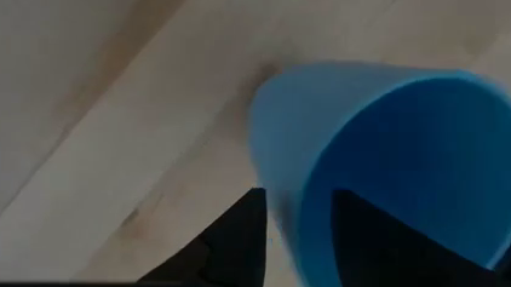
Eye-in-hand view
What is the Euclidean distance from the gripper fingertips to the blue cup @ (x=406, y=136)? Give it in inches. My estimate: 2.9 inches.
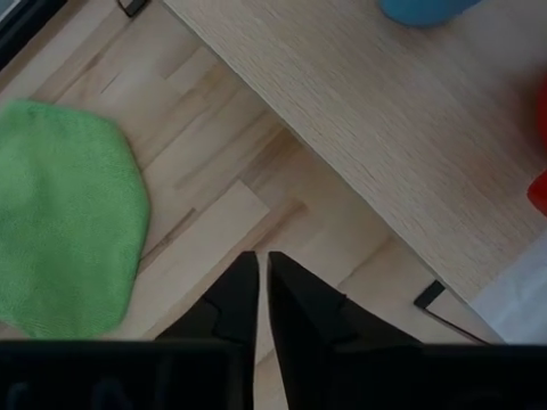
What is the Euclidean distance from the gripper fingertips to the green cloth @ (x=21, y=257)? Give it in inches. My estimate: 11.2 inches.
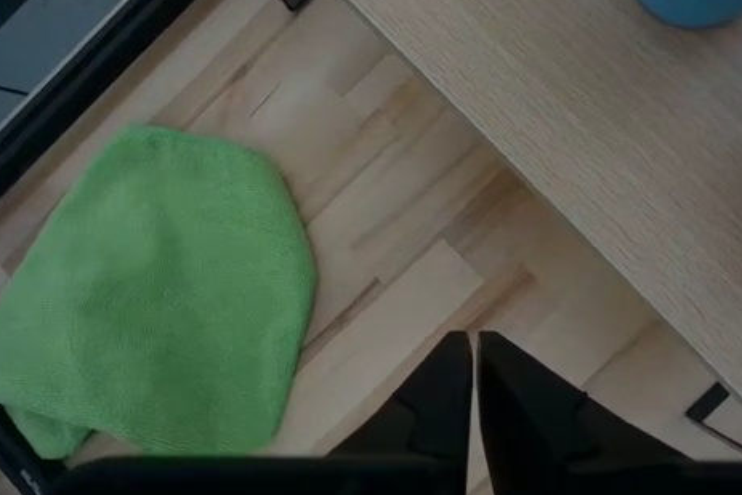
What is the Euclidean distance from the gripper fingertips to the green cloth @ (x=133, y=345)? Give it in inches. My estimate: 11.3 inches.
